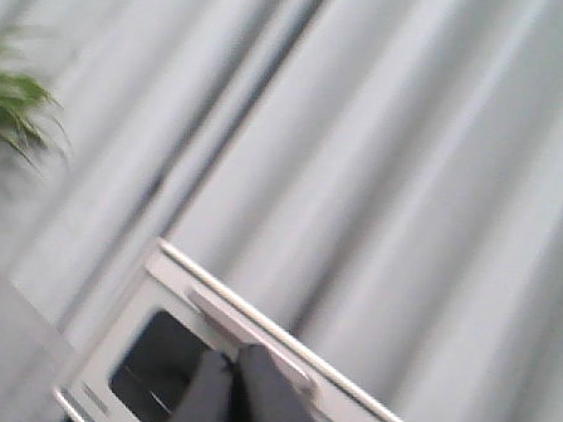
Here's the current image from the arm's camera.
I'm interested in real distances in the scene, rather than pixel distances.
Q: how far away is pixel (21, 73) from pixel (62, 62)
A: 8.7 cm
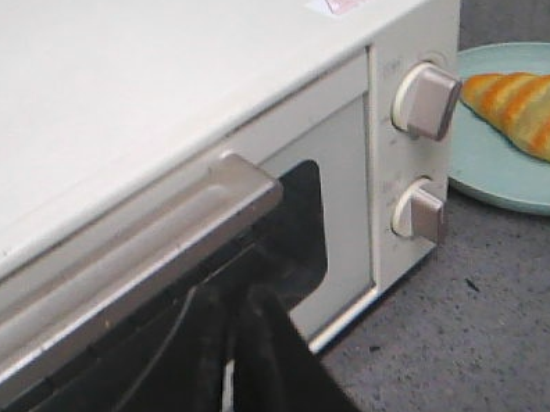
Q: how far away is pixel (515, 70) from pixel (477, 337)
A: 27.3 cm
